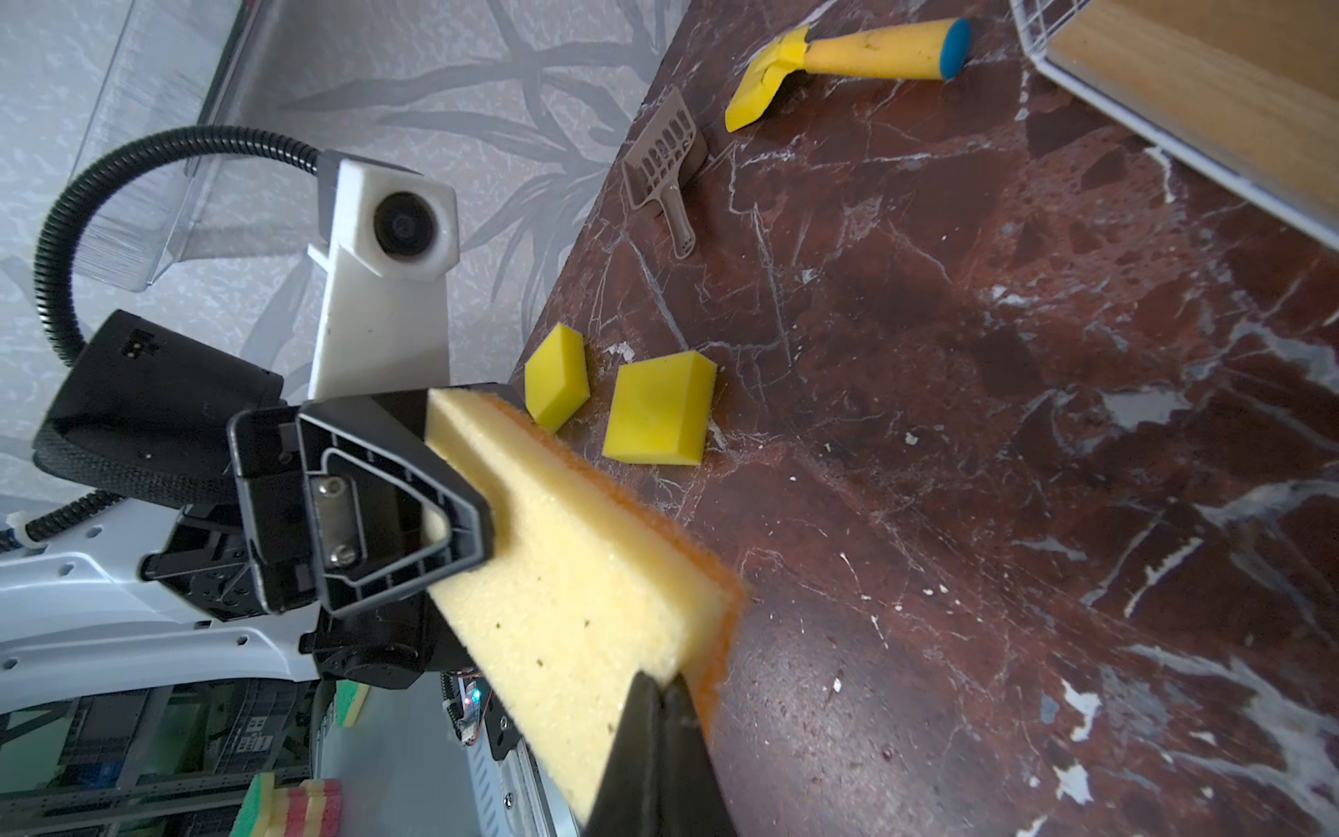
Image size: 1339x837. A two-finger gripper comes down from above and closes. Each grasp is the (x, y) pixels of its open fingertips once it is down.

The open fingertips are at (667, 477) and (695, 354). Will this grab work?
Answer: Yes

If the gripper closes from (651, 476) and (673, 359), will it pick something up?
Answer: Yes

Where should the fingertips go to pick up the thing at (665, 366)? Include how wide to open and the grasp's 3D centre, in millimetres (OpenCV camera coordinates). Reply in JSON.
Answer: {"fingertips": [[686, 476], [722, 353]], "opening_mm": 85, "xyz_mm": [37, -4, 327]}

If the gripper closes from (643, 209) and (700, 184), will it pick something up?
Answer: No

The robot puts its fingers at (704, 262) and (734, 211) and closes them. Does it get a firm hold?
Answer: No

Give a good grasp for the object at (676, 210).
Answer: [[668, 235], [702, 188]]

